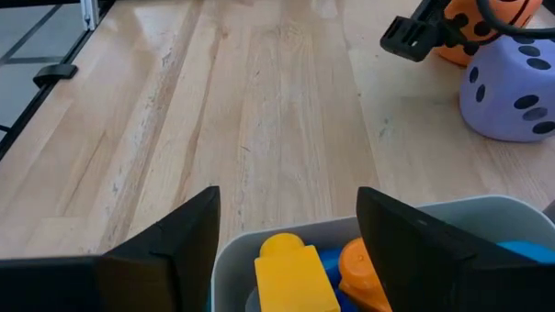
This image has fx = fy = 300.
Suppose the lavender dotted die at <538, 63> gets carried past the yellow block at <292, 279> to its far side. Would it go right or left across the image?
Left
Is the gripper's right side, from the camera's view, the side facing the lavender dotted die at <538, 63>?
Yes
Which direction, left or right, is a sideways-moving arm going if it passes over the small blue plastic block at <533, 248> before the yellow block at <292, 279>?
Left
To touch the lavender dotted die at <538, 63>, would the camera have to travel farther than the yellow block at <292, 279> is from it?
Yes
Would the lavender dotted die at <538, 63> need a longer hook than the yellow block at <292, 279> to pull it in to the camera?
Yes
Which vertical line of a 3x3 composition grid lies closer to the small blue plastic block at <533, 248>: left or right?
Right
